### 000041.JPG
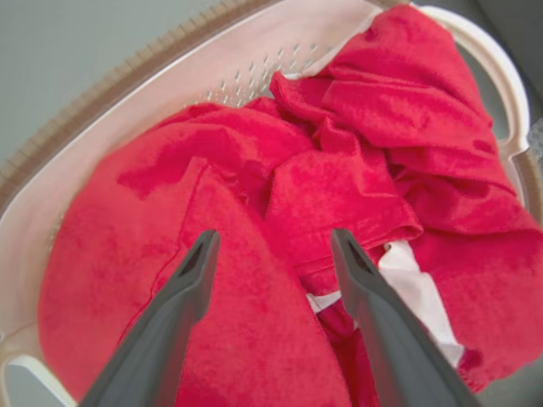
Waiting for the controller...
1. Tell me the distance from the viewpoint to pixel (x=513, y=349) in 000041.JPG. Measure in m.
0.119 m.
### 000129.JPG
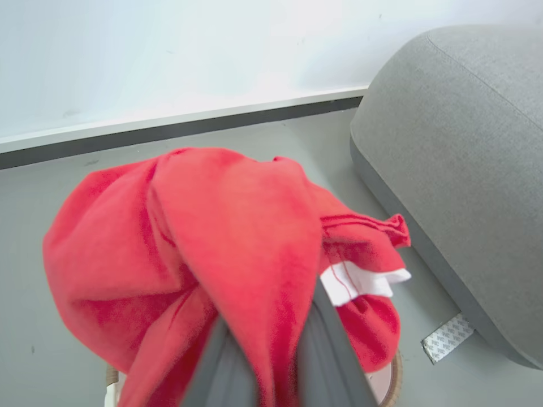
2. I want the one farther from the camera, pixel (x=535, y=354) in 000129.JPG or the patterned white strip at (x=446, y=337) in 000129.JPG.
The patterned white strip at (x=446, y=337) in 000129.JPG.
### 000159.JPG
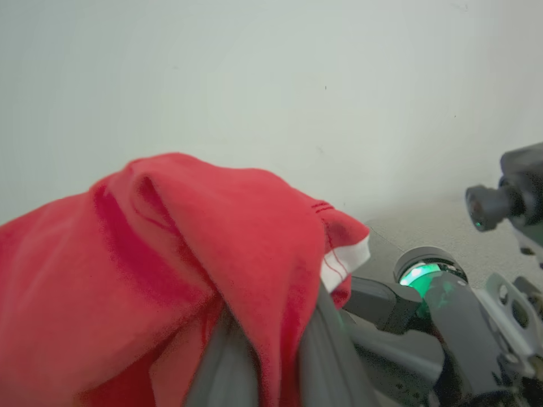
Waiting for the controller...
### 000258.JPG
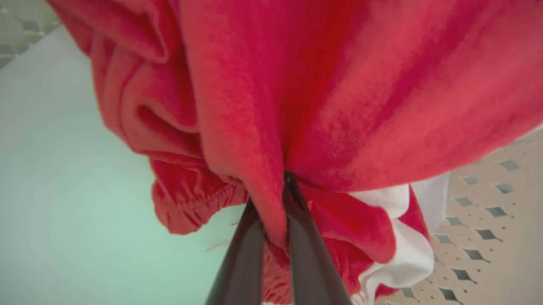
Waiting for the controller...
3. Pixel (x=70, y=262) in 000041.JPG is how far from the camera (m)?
0.140 m.
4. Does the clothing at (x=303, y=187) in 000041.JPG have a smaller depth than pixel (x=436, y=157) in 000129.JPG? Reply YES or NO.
YES.
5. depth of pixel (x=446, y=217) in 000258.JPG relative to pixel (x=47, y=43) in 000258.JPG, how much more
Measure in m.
0.210 m.
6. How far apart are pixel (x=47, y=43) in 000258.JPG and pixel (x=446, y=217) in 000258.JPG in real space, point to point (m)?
0.408 m.
